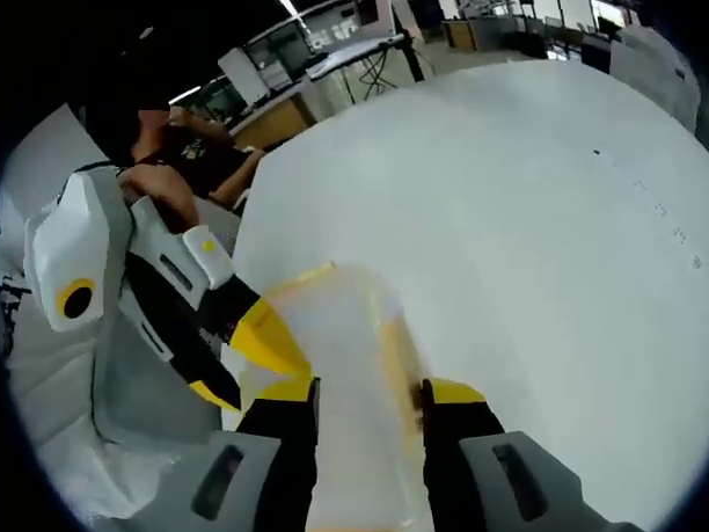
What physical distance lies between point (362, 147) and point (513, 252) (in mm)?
315

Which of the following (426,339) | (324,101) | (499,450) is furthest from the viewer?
(324,101)

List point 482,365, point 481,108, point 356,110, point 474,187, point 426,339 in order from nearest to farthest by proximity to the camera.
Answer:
point 482,365, point 426,339, point 474,187, point 481,108, point 356,110

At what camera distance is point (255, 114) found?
1541mm

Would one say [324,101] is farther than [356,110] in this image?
Yes

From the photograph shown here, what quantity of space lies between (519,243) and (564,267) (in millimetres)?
50

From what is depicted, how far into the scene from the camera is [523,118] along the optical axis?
0.909 ft

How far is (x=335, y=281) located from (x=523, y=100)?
485 mm

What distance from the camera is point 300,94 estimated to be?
1.596 m

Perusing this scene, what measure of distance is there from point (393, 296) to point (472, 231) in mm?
100

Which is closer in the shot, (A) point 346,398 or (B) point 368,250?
(A) point 346,398

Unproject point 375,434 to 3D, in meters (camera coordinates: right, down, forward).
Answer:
(0.015, 0.131, 0.158)

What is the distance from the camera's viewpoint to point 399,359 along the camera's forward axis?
0.185 metres

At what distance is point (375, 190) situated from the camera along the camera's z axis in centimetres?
31.0

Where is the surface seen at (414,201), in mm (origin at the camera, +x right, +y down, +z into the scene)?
(68, -75, 271)

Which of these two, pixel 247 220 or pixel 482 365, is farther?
pixel 247 220

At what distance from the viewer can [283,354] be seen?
10.9cm

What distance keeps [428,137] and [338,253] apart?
0.238m

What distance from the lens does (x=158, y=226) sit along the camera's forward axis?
9.2 centimetres

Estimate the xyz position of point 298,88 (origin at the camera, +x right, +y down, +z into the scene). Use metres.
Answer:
(-0.455, -1.387, 1.516)

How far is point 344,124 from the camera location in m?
0.502

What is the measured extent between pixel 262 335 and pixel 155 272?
0.223 ft

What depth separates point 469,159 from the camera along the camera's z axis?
27.2 centimetres
